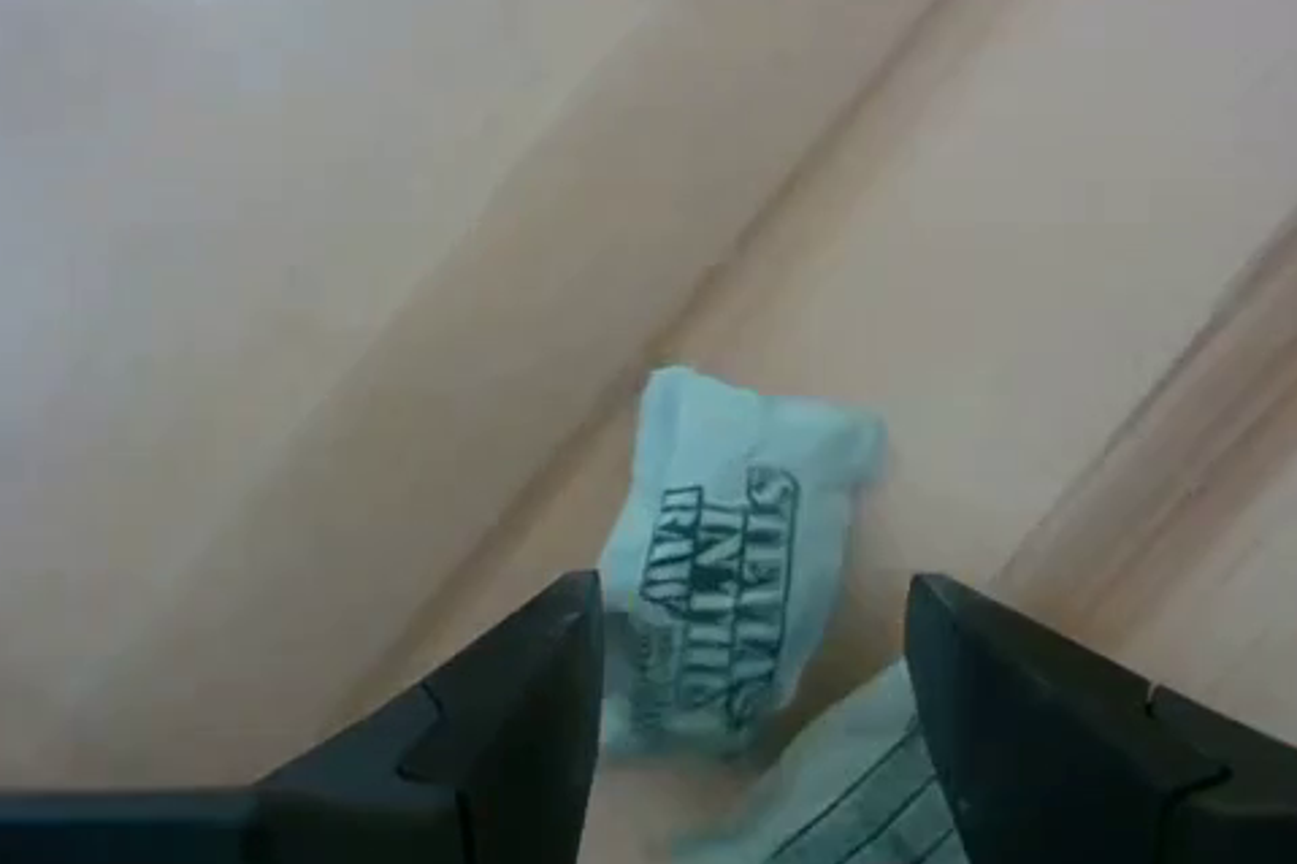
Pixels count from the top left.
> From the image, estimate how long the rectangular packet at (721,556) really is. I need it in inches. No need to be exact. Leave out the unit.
2
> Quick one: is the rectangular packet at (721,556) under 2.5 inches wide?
yes
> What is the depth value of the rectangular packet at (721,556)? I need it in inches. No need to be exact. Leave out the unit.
4
